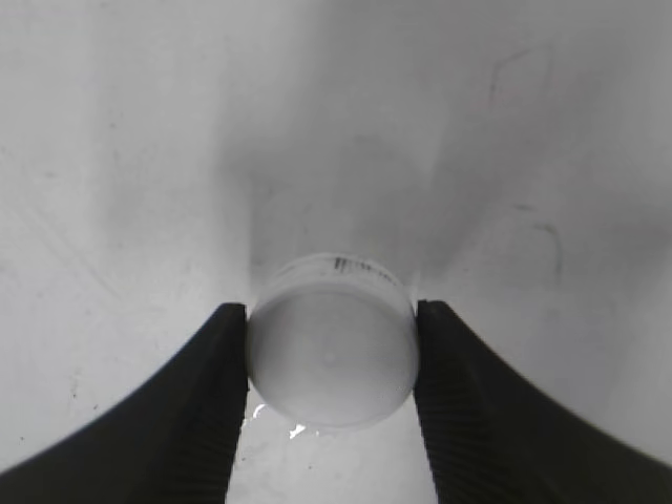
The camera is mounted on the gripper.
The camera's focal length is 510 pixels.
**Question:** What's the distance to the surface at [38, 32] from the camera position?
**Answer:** approximately 0.121 meters

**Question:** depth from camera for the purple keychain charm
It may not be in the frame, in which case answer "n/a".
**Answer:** n/a

